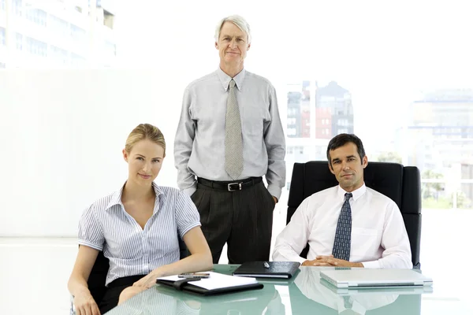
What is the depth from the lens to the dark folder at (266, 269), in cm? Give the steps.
Opposite edges: (234, 269), (298, 269)
Actual span parallel to the image plane ~ 20.7 cm
Span in the image = 298 - 234 = 64 px
Focal length ~ 560 px
Distance from the camera = focal length * actual span / span in the image = 560 * 20.7 / 64 = 181.1 cm
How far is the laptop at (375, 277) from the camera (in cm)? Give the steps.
Opposite edges: (321, 277), (430, 278)
Actual span parallel to the image plane ~ 33.2 cm
Span in the image = sqrt((430 - 321)**2 + (278 - 277)**2) = 109 px
Distance from the camera = focal length * actual span / span in the image = 560 * 33.2 / 109 = 170.6 cm
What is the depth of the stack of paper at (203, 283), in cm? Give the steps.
Opposite edges: (157, 278), (257, 282)
Actual span parallel to the image plane ~ 29.1 cm
Span in the image = sqrt((257 - 157)**2 + (282 - 278)**2) = 100 px
Distance from the camera = focal length * actual span / span in the image = 560 * 29.1 / 100 = 163.0 cm
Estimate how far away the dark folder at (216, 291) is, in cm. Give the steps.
Opposite edges: (157, 283), (263, 287)
Actual span parallel to the image plane ~ 29.8 cm
Span in the image = sqrt((263 - 157)**2 + (287 - 283)**2) = 106 px
Distance from the camera = focal length * actual span / span in the image = 560 * 29.8 / 106 = 157.4 cm
